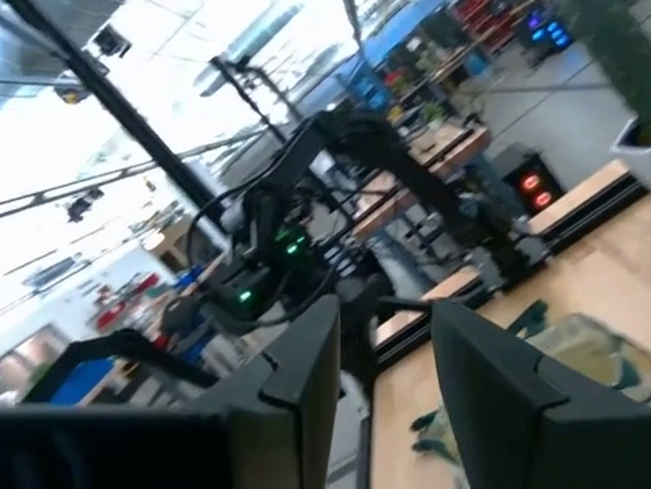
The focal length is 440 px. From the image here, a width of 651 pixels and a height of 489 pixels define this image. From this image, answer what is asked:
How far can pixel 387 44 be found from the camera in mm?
5380

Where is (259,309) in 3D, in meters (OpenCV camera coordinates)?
(-0.070, 0.069, 0.478)

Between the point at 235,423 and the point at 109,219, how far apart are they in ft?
19.043

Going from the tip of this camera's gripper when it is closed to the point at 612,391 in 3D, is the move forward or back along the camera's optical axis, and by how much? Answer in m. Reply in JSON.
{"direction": "back", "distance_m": 0.047}

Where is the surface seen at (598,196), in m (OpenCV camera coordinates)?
(0.498, -0.088, 0.768)

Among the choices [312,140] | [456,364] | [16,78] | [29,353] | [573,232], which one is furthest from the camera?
[29,353]

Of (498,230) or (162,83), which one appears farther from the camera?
(162,83)

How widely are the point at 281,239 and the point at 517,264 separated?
47.3 cm

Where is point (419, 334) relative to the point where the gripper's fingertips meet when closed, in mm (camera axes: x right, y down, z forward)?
(169, 159, 744)

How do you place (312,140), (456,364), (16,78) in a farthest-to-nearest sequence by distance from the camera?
(16,78)
(312,140)
(456,364)

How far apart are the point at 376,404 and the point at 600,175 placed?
2.038 ft

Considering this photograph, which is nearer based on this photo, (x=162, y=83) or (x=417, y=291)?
(x=417, y=291)

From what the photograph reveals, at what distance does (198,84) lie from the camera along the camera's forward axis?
511.0 centimetres

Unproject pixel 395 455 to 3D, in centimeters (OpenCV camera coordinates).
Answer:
(10.5, 31.4, 64.9)

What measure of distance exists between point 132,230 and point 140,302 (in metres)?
0.858

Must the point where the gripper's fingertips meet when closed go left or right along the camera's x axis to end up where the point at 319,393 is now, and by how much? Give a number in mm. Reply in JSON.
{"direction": "left", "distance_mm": 18}

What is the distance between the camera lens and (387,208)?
206.9 centimetres

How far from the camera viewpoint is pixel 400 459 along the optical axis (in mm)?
636

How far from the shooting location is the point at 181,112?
5.090 metres

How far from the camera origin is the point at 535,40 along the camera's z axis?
574.5 cm

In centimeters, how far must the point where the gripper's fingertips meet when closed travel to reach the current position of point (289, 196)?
41.8

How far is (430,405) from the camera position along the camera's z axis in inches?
26.85

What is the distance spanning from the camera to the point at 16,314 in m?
4.757

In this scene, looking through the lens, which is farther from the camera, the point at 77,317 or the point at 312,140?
the point at 77,317

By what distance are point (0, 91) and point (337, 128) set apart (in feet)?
10.331

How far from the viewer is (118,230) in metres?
5.282

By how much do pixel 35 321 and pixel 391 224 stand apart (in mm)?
4421
